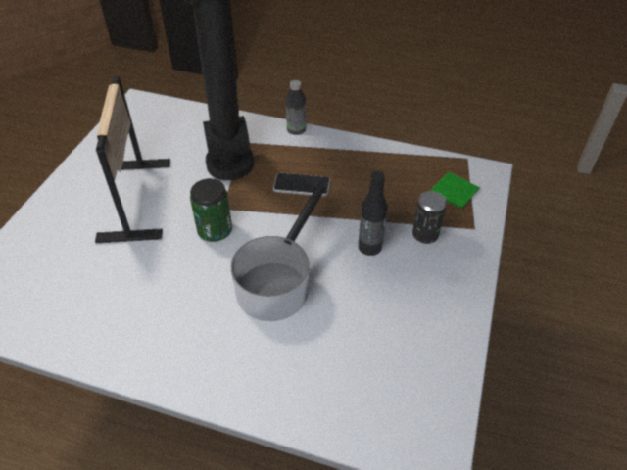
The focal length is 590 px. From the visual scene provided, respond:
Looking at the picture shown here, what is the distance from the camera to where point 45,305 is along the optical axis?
131.6 cm

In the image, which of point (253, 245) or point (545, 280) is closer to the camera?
point (253, 245)

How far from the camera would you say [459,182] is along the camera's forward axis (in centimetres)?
158.2

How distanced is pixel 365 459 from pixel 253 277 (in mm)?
484

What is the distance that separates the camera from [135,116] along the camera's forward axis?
5.867 ft

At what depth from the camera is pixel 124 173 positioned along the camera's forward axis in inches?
63.49

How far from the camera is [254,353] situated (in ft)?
4.053

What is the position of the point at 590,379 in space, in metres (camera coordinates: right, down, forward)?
(1.027, 0.536, 2.187)

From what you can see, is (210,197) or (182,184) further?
(182,184)

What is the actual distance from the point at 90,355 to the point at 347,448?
56.4cm

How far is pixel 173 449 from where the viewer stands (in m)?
2.004

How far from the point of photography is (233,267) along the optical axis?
1294mm

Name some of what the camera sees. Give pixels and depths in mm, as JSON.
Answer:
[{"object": "tile", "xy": [456, 189], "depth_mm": 1564}, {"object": "bottle", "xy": [373, 217], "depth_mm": 1321}, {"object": "can", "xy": [429, 216], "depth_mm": 1368}, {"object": "phone", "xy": [300, 183], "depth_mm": 1575}]

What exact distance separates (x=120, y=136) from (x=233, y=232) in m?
0.350

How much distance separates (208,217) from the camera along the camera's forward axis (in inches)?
54.16

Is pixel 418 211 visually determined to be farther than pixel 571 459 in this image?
No

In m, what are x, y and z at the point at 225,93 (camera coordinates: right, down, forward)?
(-0.205, -0.330, 1.375)

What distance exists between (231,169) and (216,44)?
1.304ft
